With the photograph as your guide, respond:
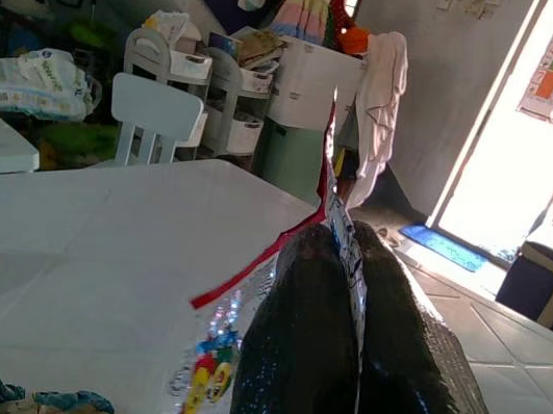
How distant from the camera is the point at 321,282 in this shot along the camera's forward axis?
0.069 meters

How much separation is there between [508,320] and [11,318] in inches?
20.72

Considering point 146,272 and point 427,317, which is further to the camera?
point 146,272

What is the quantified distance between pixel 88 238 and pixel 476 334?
1.386ft

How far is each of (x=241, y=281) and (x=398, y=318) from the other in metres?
0.082

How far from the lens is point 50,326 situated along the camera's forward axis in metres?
0.297

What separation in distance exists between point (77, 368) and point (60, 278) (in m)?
0.101

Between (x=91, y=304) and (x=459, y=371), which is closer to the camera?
(x=459, y=371)

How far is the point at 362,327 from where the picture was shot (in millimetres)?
63

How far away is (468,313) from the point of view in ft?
1.651

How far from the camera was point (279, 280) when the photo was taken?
0.240 ft

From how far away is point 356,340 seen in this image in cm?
6.4

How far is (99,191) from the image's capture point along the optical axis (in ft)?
1.659

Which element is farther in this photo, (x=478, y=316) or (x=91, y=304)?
(x=478, y=316)

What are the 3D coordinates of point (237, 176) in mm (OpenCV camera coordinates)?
(-66, -54, 740)

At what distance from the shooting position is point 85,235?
1.359ft

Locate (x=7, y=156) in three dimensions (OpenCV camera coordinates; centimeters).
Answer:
(-68.7, -12.9, 111.8)

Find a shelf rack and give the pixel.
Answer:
[237, 94]
